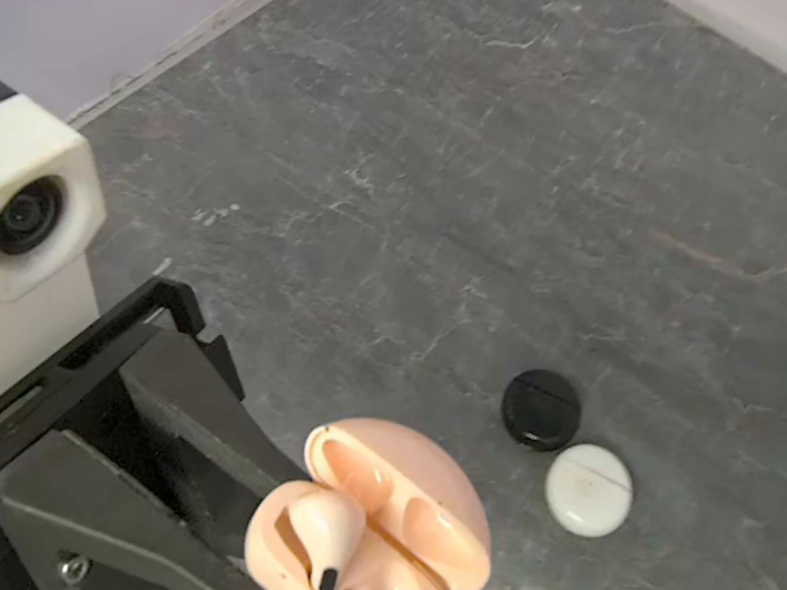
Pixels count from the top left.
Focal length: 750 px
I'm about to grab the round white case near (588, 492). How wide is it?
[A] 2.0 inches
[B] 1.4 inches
[A]
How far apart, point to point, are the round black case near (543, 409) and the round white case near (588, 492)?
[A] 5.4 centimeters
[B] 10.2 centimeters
[A]
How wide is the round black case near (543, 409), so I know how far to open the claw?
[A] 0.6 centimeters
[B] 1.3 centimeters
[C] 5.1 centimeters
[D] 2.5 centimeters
[C]
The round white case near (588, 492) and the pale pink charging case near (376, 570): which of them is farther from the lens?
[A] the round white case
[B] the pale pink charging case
[A]
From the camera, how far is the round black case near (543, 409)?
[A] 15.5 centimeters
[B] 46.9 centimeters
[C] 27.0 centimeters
[B]
